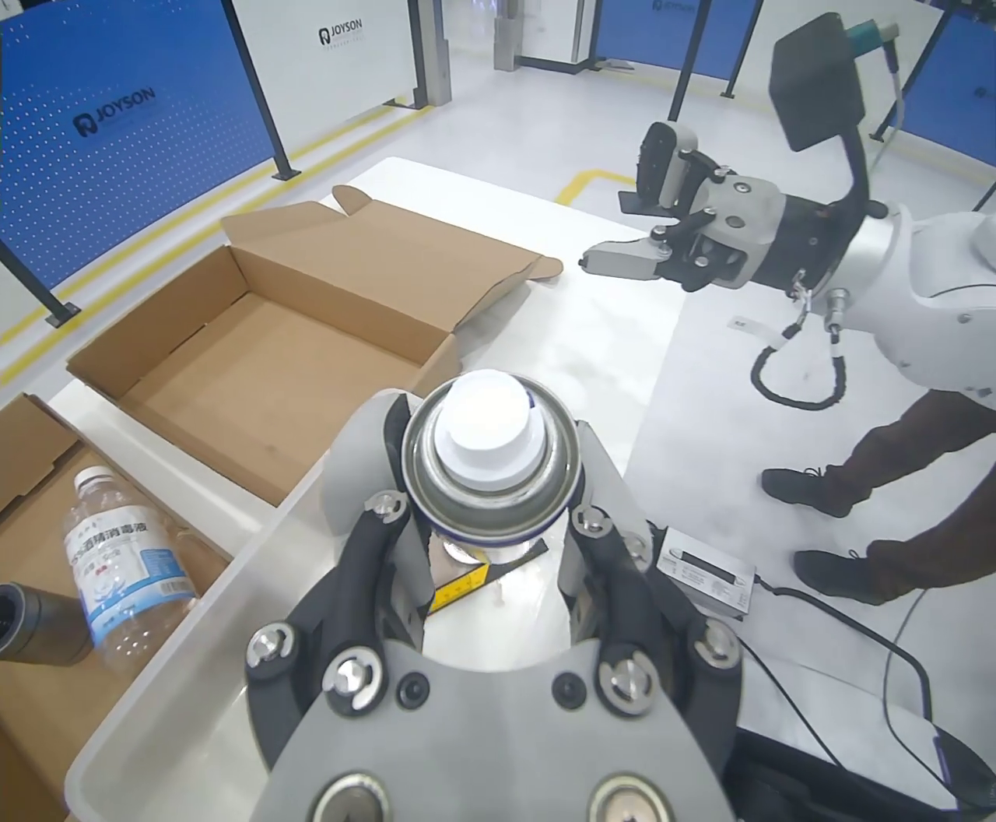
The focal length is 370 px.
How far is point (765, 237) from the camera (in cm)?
21.7
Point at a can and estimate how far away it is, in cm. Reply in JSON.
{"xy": [492, 446], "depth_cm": 8.5}
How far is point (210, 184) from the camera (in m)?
2.01
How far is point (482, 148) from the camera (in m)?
2.51
